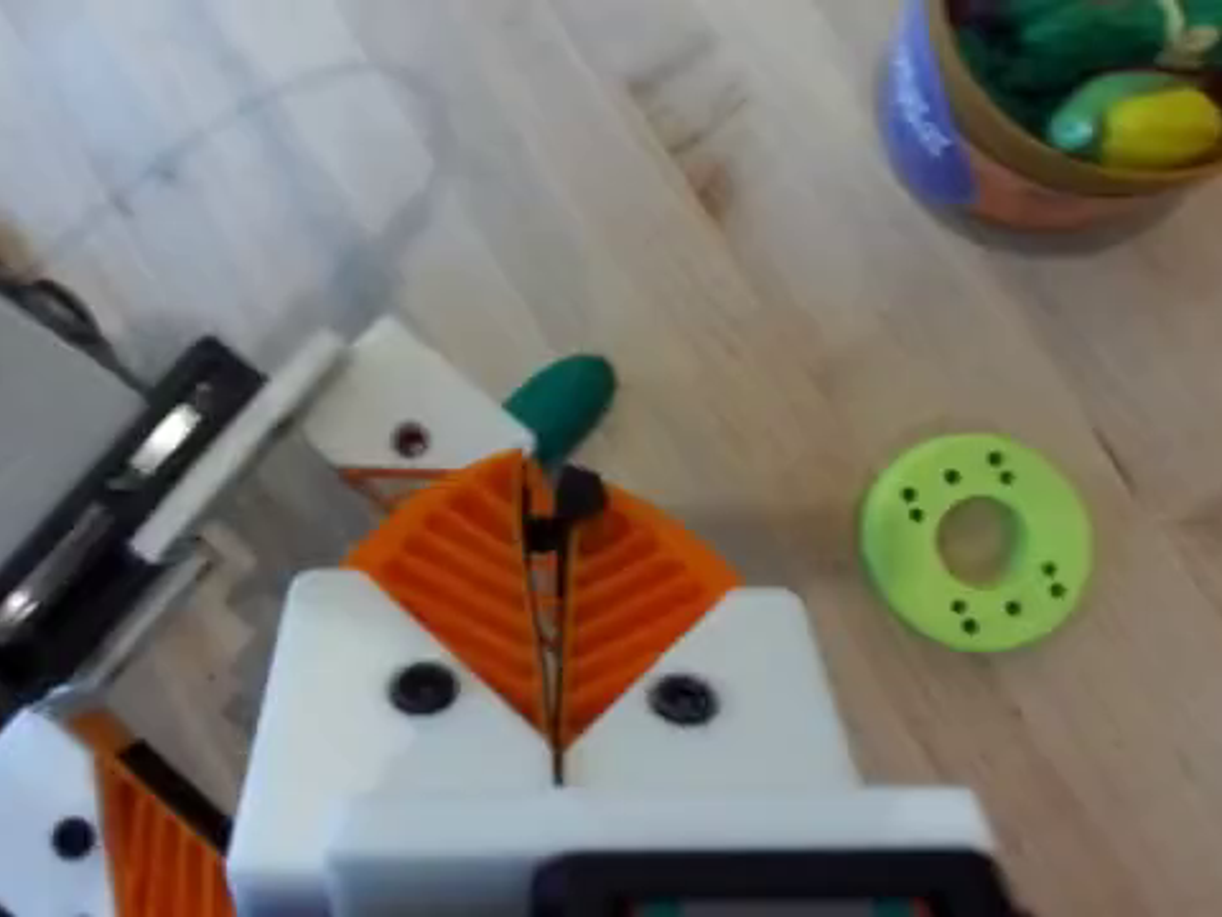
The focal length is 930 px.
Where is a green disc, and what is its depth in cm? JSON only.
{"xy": [994, 615], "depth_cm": 37.6}
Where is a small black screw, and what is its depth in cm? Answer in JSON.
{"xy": [423, 691], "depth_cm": 13.9}
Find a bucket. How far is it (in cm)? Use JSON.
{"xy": [971, 161], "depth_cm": 34.3}
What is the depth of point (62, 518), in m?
0.221
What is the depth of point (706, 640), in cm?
15.1
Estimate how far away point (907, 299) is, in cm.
40.4
